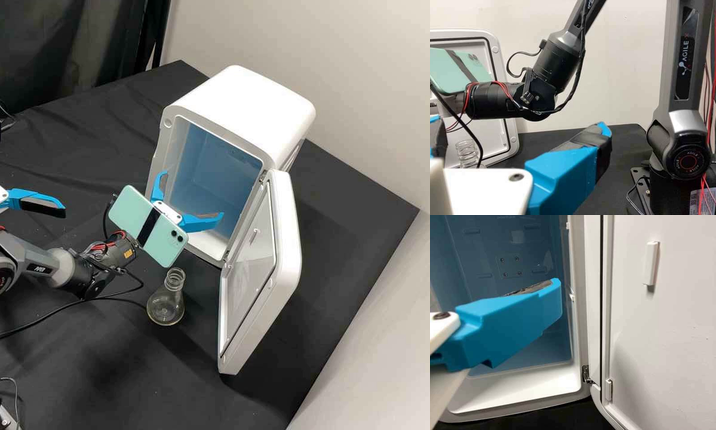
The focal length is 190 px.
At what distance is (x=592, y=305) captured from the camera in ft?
0.814

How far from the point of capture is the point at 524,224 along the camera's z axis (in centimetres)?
39.2

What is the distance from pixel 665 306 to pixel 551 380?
25.3 centimetres

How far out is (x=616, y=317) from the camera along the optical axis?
224mm

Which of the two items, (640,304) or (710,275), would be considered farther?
(640,304)

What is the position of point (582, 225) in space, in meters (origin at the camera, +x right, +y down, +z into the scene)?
(0.012, -0.109, 0.221)

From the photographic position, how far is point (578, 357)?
1.021ft

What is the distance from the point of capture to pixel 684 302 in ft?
0.506

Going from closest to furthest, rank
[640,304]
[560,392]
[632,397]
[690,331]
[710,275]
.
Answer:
[710,275] → [690,331] → [640,304] → [632,397] → [560,392]

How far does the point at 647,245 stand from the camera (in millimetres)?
163

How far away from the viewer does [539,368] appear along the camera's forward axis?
0.388 meters

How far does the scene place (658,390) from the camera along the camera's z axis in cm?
20.5

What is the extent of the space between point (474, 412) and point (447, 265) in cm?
26.2

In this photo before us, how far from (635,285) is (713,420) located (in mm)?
132

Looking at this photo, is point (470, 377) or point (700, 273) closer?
point (700, 273)

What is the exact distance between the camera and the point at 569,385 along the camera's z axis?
34.4cm

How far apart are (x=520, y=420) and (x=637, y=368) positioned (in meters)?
0.217

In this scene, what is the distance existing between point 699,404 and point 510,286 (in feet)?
1.300

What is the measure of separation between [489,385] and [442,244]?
0.883ft

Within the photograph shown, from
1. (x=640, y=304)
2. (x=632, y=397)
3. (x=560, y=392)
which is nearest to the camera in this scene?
(x=640, y=304)

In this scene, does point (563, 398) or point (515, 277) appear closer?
point (563, 398)

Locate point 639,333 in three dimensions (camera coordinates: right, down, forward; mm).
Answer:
(71, 11, 203)

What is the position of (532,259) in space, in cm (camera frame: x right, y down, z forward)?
(-8.4, -13.6, 42.4)
